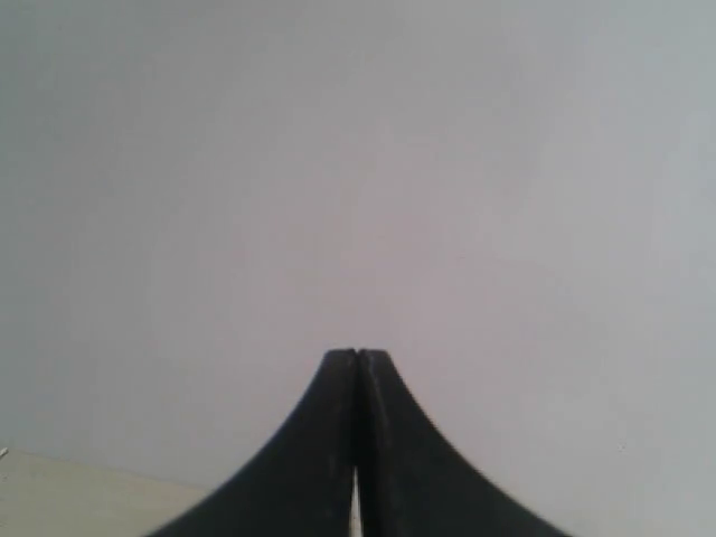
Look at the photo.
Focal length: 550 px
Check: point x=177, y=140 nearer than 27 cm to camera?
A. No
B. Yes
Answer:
A.
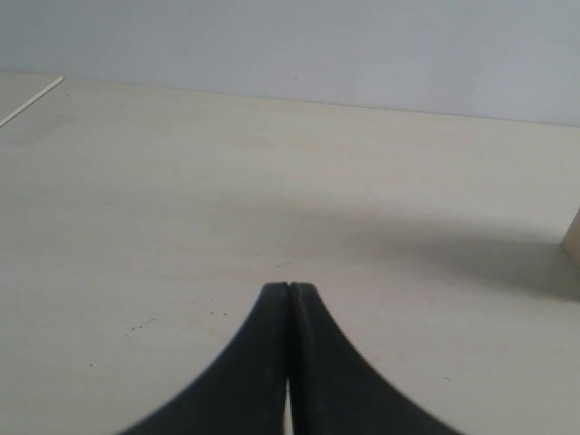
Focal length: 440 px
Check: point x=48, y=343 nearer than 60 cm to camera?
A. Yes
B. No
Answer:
A.
